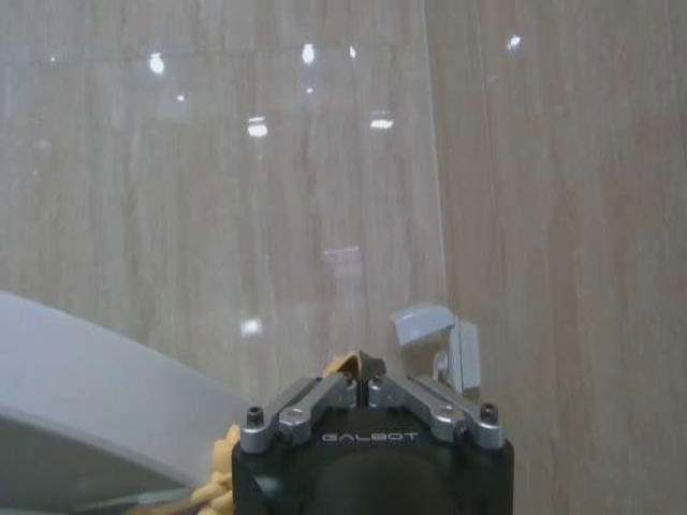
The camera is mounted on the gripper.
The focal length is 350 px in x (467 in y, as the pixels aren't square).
depth at the surface at (56,285): 64.9 centimeters
the surface at (70,40) distance to camera: 67.9 centimeters
the surface at (193,317) camera range: 66.5 centimeters
camera-to-surface at (368,283) distance: 68.6 centimeters
camera-to-surface at (253,269) distance: 67.8 centimeters
